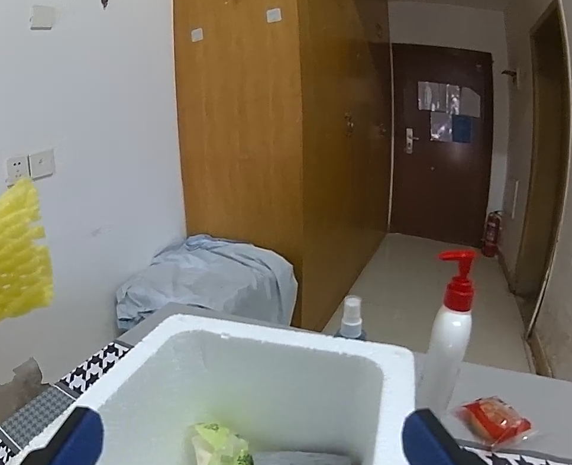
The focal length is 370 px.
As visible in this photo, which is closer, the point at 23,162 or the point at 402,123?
the point at 23,162

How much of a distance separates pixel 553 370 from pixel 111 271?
202.2cm

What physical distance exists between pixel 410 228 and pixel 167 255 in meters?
2.870

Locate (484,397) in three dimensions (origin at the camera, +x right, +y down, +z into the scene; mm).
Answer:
(259, 192, 374)

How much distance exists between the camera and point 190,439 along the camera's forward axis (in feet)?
0.800

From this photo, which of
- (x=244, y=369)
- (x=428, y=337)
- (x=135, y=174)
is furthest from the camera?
(x=428, y=337)

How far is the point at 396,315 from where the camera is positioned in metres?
2.094

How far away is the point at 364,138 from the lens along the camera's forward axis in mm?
2361

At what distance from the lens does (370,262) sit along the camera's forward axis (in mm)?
2952

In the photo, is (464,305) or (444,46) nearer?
(464,305)

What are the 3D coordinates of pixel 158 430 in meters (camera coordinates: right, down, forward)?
(-0.087, 0.133, 0.210)

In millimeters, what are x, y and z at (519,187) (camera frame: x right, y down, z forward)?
(1932, -473, 2566)

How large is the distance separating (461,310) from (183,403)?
0.250 m

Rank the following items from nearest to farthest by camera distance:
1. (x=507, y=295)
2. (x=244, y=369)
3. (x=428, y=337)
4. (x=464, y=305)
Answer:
(x=244, y=369), (x=464, y=305), (x=428, y=337), (x=507, y=295)

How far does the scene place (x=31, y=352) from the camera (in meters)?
0.940

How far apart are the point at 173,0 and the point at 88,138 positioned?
0.820 metres

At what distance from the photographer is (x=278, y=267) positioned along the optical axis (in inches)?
56.33

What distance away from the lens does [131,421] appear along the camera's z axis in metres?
0.183

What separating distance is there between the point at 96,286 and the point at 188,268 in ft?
1.229

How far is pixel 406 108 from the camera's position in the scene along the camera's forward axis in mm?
3442

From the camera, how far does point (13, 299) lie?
0.116 meters

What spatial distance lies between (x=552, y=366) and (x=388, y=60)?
3.016 meters

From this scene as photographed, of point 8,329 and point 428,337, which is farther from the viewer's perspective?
point 428,337
